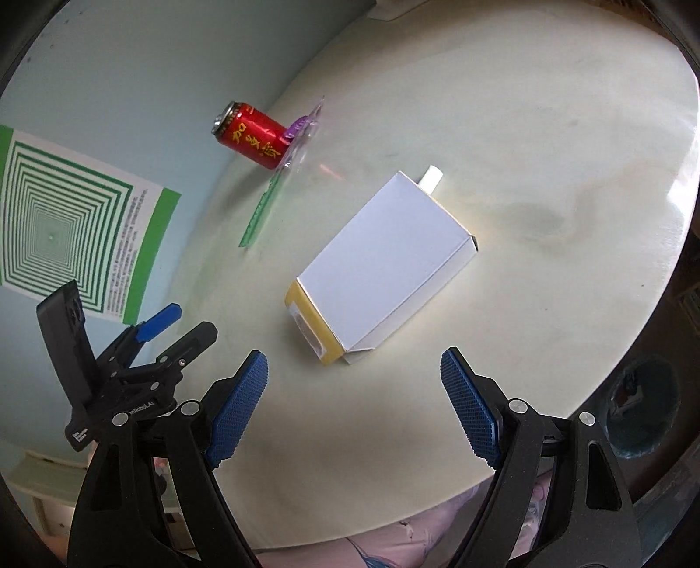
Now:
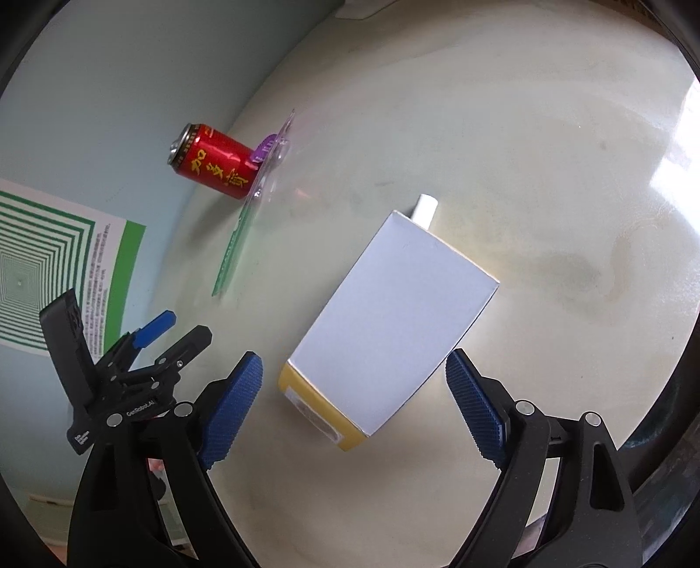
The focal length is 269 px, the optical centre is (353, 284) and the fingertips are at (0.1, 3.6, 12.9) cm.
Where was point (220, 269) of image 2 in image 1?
[249, 225]
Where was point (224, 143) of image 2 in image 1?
[262, 120]
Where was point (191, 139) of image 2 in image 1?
[234, 114]
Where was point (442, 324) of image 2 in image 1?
[418, 259]
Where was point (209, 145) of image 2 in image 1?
[249, 120]
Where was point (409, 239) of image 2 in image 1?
[403, 192]
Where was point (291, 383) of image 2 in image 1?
[295, 298]
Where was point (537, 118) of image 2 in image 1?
[520, 103]
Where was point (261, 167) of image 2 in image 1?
[292, 143]
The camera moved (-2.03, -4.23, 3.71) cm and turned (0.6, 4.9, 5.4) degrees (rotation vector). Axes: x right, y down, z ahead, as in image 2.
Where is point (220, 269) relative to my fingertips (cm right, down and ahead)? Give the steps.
Match in image 1: (249, 225)
Lens distortion: too large to triangulate
Depth by eye: about 29.8 cm
Right of the camera: about -16.2 cm
Down from the camera: about -1.8 cm
Offset = (right, down, depth) - fingertips = (-16.2, -1.8, 29.8) - (0.1, 3.6, 12.9) = (-16.3, -5.4, 16.9) cm
Between the fingers? no
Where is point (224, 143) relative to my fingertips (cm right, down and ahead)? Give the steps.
Match in image 1: (262, 120)
Lens distortion: too large to triangulate
Depth by eye: about 24.2 cm
Right of the camera: about -14.3 cm
Down from the camera: about -15.6 cm
Offset = (right, down, depth) - fingertips = (-14.3, -15.6, 24.2) - (0.1, 3.6, 12.9) = (-14.4, -19.2, 11.3) cm
Between the fingers? no
